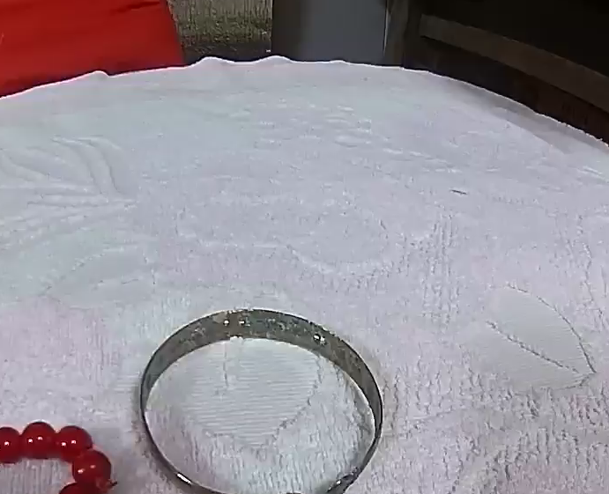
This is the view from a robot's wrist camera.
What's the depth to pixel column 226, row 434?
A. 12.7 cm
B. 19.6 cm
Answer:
A.
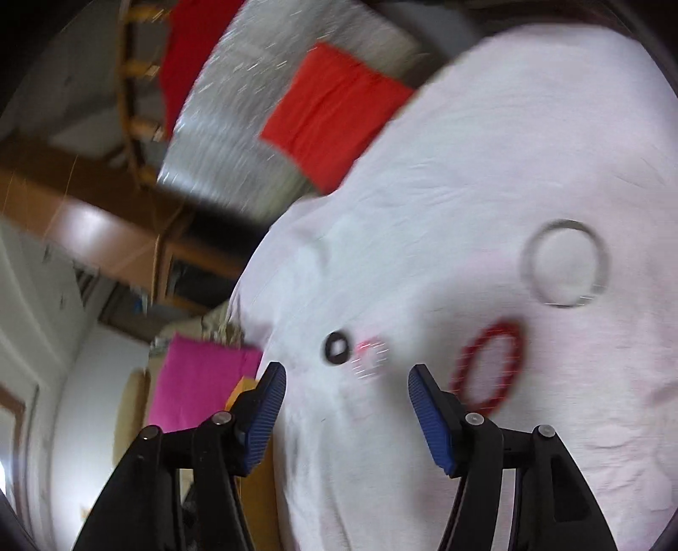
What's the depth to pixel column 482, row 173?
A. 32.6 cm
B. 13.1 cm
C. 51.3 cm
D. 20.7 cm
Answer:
D.
